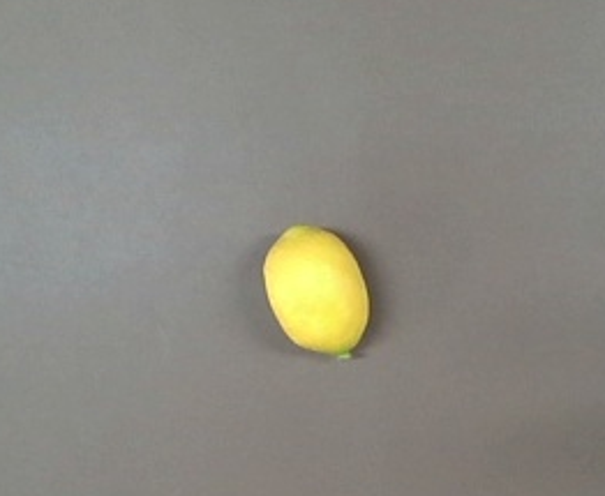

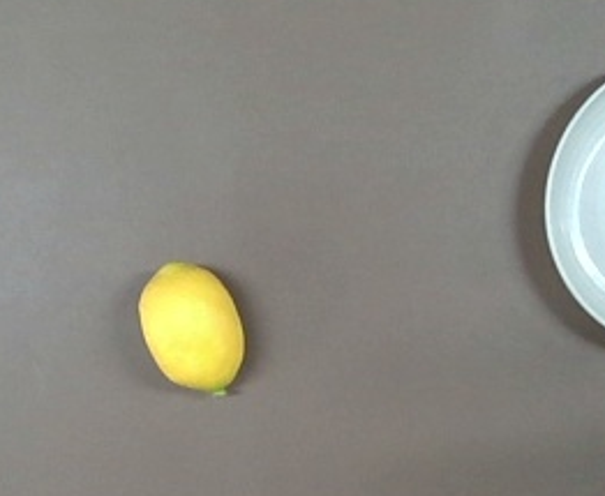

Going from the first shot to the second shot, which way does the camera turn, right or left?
Right

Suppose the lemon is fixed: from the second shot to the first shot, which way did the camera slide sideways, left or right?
Left

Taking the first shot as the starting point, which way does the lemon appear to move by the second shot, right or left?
Left

